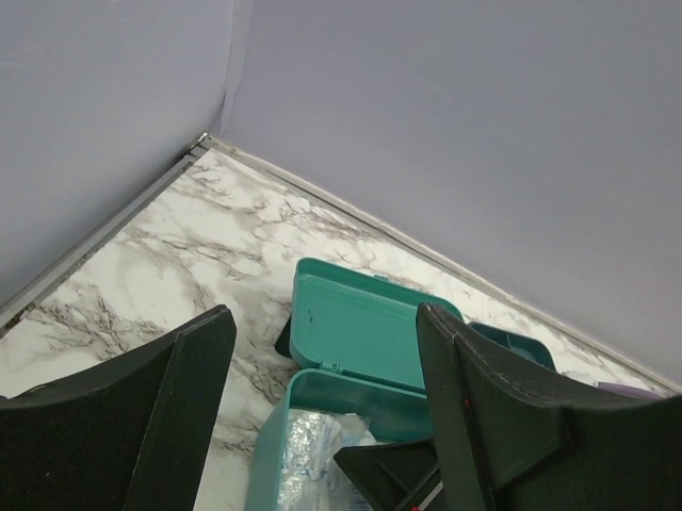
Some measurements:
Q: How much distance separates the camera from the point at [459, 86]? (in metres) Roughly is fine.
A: approximately 0.55 m
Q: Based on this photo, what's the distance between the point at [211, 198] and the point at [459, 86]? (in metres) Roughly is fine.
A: approximately 0.38 m
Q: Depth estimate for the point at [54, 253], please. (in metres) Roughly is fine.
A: approximately 0.45 m
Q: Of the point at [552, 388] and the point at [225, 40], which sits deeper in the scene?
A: the point at [225, 40]
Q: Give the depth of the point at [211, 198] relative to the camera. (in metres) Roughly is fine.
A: approximately 0.60 m
